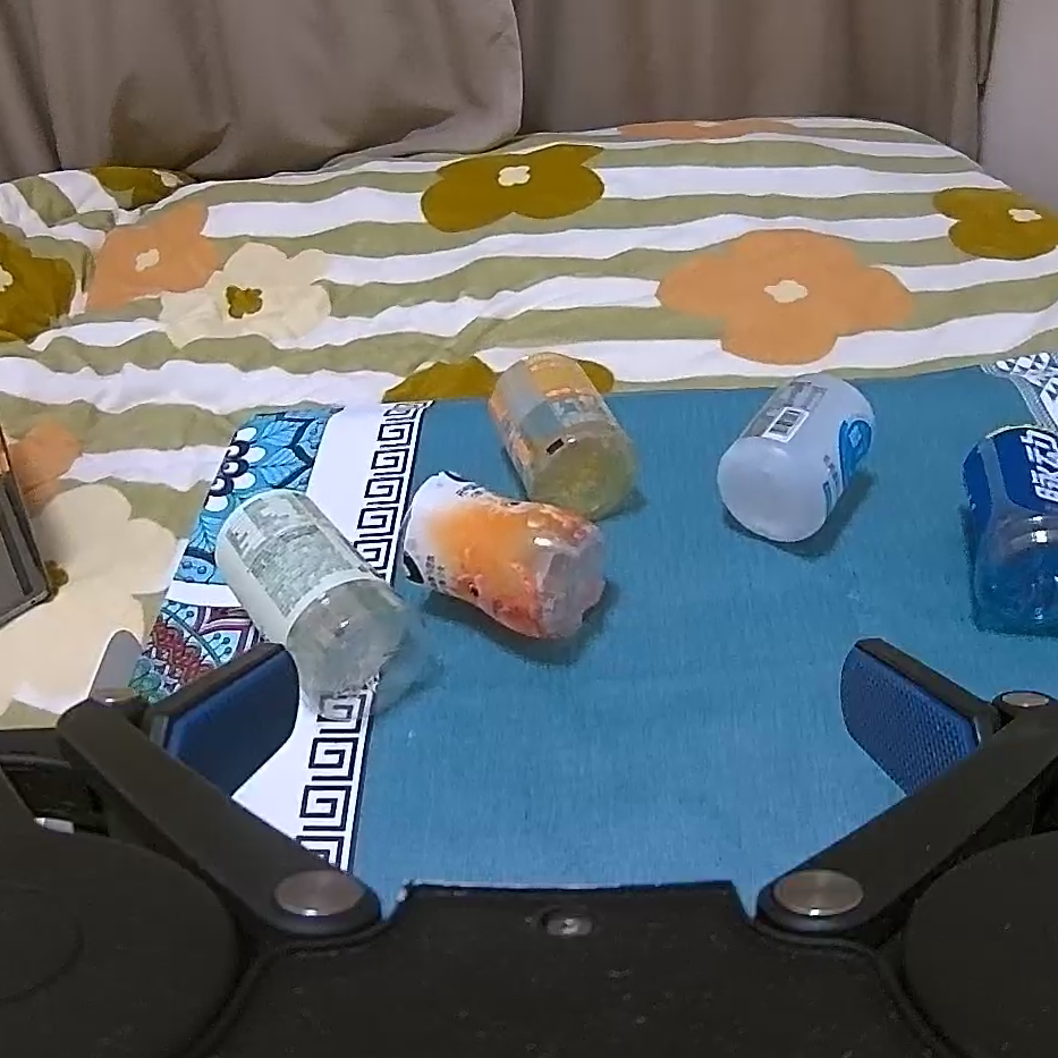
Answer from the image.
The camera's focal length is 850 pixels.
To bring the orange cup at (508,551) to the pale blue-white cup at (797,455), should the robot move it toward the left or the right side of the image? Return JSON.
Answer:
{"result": "right"}
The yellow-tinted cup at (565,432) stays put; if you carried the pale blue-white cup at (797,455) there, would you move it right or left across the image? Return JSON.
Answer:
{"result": "left"}
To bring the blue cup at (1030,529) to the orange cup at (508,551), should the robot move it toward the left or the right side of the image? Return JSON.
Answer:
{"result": "left"}
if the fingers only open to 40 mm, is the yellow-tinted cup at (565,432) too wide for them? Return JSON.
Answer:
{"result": true}
